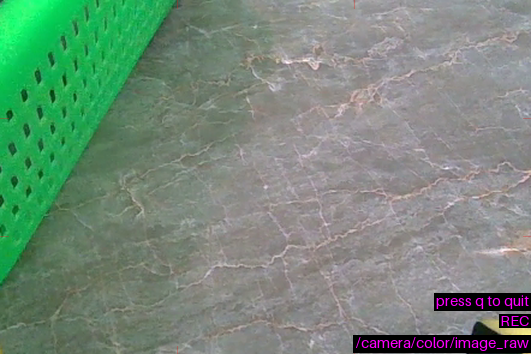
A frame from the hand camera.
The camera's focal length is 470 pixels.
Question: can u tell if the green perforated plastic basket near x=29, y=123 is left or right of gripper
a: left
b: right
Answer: a

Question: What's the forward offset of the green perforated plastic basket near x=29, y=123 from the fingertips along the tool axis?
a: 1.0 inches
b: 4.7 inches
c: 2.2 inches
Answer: c

